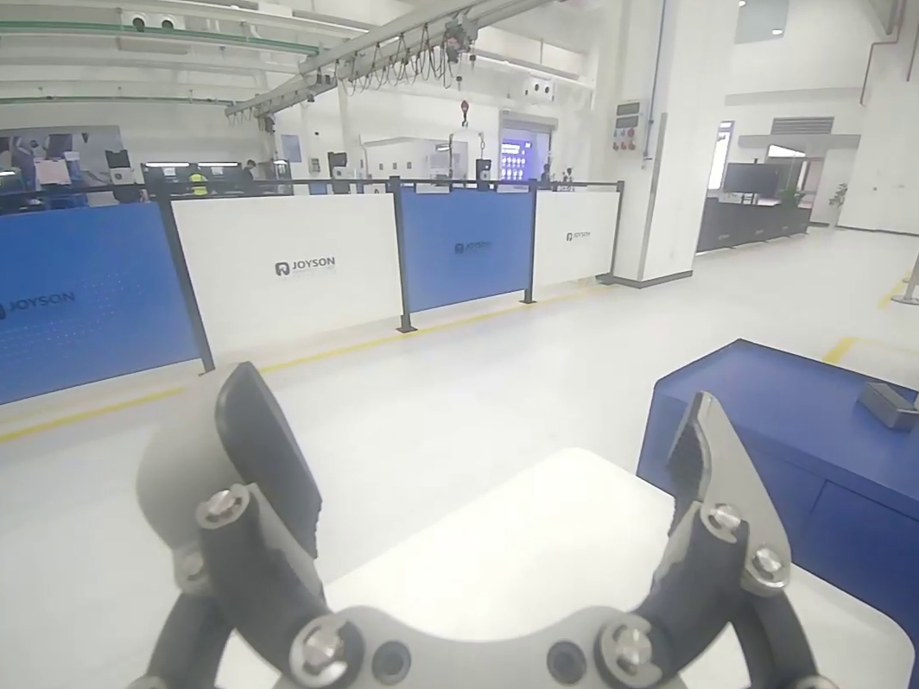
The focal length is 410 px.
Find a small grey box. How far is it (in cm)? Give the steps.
Location: (889, 406)
Opposite edges: (863, 387), (912, 425)
Span in the image = sqrt((912 - 863)**2 + (425 - 387)**2) = 62 px
Physical span ~ 10.5 cm
Distance = focal length * physical span / span in the image = 410 * 10.5 / 62 = 69.4 cm
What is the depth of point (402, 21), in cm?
439.4
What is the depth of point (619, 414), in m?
2.21
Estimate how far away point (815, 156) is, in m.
5.83
